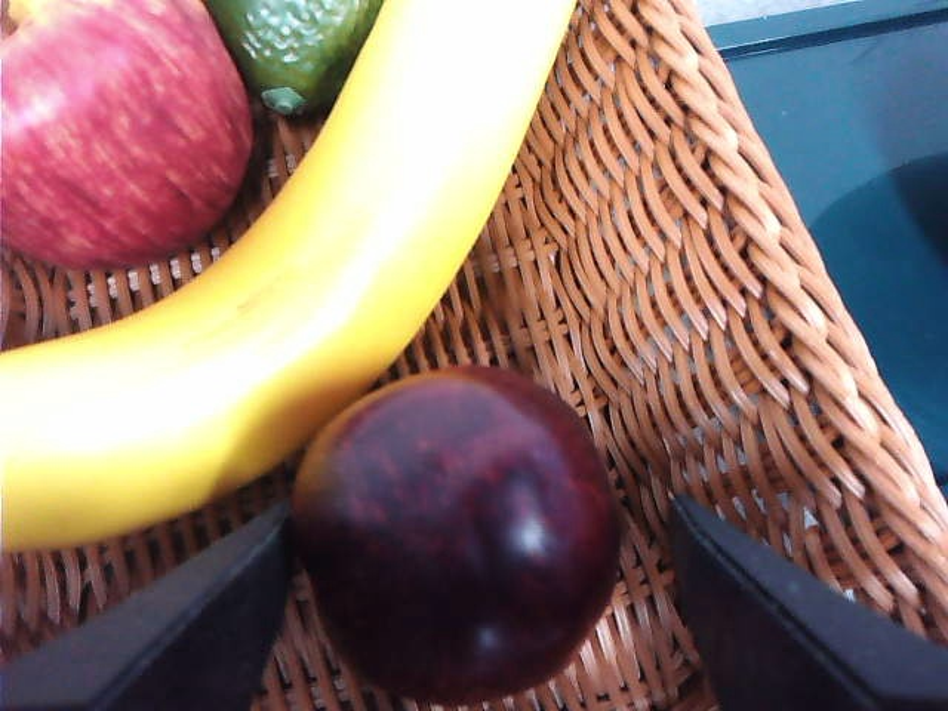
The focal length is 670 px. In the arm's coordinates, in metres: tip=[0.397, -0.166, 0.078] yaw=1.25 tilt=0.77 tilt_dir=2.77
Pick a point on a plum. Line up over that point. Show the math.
Plum: pixel (456, 535)
Where the gripper would land: (490, 518)
Error right in the image ≈ -0.006 m
Error up in the image ≈ -0.006 m
Image right, in the arm's axes = (cos(yaw), sin(yaw)) = (cos(1.25), sin(1.25)) = (0.315, 0.949)
Image up, in the arm's axes = (-sin(yaw), cos(yaw)) = (-0.949, 0.315)
Move = error right × image right + error up × image up = -0.006 × (0.315, 0.949) + (-0.006) × (-0.949, 0.315) = (0.004, -0.008) m
Target = tip + move = (0.397, -0.166) + (0.004, -0.008) = (0.401, -0.174) m
Length of the move = √(0.004² + (-0.008)²) = 0.009 m
Already lined up (within 0.02 m)? 0.009 < 0.02, so yes
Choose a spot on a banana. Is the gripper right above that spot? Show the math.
Banana: pixel (283, 283)
Where the gripper would land: (490, 518)
Error right in the image ≈ -0.040 m
Error up in the image ≈ 0.045 m
Image right, in the arm's axes = (cos(yaw), sin(yaw)) = (cos(1.25), sin(1.25)) = (0.315, 0.949)
Image up, in the arm's axes = (-sin(yaw), cos(yaw)) = (-0.949, 0.315)
Move = error right × image right + error up × image up = -0.040 × (0.315, 0.949) + 0.045 × (-0.949, 0.315) = (-0.055, -0.024) m
Target = tip + move = (0.397, -0.166) + (-0.055, -0.024) = (0.342, -0.190) m
Length of the move = √((-0.055)² + (-0.024)²) = 0.060 m
Lined up (within 0.02 m)? 0.060 ≥ 0.02, so no
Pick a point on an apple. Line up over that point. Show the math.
Apple: pixel (120, 125)
Where the gripper would land: (490, 518)
Error right in the image ≈ -0.069 m
Error up in the image ≈ 0.068 m
Image right, in the arm's axes = (cos(yaw), sin(yaw)) = (cos(1.25), sin(1.25)) = (0.315, 0.949)
Image up, in the arm's axes = (-sin(yaw), cos(yaw)) = (-0.949, 0.315)
Move = error right × image right + error up × image up = -0.069 × (0.315, 0.949) + 0.068 × (-0.949, 0.315) = (-0.086, -0.044) m
Target = tip + move = (0.397, -0.166) + (-0.086, -0.044) = (0.311, -0.210) m
Length of the move = √((-0.086)² + (-0.044)²) = 0.097 m
Already lined up (within 0.02 m)? 0.097 ≥ 0.02, so no
